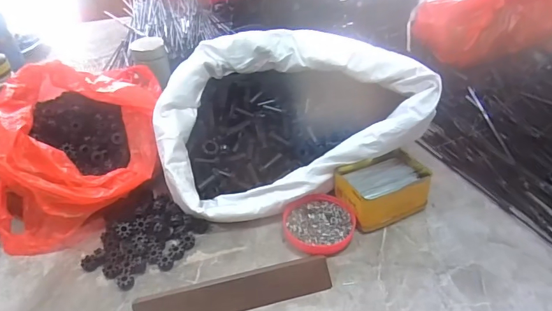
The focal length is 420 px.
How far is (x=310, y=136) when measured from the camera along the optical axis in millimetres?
621

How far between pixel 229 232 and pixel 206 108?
0.743ft

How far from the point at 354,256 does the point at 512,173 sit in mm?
275

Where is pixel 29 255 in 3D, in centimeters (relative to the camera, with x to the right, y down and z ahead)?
(-31.6, 12.8, 53.4)

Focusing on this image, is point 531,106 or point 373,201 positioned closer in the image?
point 373,201

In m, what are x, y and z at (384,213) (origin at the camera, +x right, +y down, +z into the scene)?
(0.141, 0.075, 0.543)

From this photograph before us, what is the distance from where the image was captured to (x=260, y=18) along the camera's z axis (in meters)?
1.01

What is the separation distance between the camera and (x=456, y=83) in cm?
76.2

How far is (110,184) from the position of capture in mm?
563

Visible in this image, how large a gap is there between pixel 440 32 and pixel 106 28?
874 mm

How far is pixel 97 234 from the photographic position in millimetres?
566

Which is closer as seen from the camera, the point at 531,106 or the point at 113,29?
the point at 531,106

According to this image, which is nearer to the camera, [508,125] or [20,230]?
[20,230]

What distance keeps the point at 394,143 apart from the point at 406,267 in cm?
16.1

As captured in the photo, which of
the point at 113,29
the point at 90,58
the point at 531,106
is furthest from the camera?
the point at 113,29

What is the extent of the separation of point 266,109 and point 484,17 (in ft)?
1.43

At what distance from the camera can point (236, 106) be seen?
0.68 m

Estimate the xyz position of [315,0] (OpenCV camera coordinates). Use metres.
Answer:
(0.092, -0.361, 0.976)

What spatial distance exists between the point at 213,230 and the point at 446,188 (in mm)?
336

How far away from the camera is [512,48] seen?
2.515ft

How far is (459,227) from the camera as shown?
54.4 cm

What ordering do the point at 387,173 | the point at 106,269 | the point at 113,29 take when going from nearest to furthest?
the point at 106,269 < the point at 387,173 < the point at 113,29

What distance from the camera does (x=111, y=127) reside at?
675 mm
